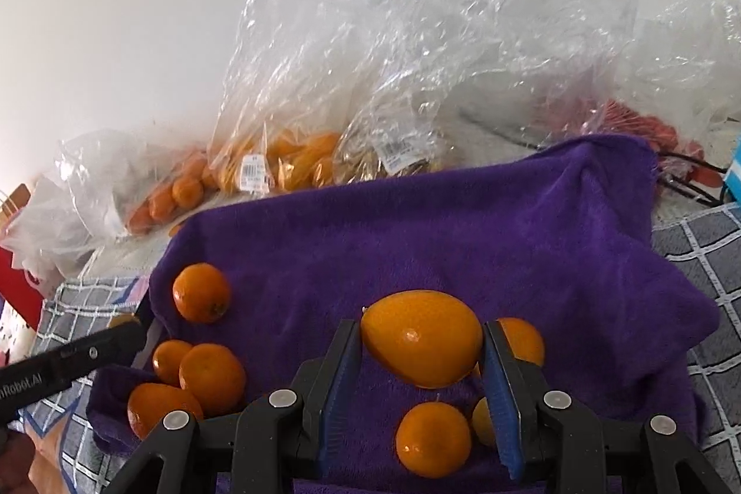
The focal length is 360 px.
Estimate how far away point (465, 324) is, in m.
0.107
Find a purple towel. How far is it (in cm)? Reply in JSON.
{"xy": [542, 239], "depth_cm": 22.1}
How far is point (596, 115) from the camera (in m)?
0.238
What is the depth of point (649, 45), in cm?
27.1
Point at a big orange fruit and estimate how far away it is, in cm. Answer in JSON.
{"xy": [424, 335], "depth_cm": 10.2}
